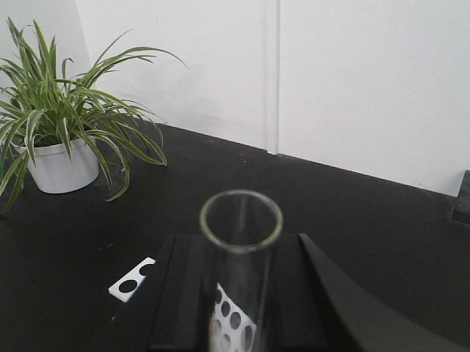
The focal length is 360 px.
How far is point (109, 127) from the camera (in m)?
0.85
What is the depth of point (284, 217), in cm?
72.1
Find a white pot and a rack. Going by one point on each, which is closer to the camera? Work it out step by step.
White pot: at (58, 165), depth ≈ 79.6 cm
Rack: at (133, 279), depth ≈ 48.1 cm
Depths: 48.1 < 79.6
Answer: rack
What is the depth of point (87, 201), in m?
0.81
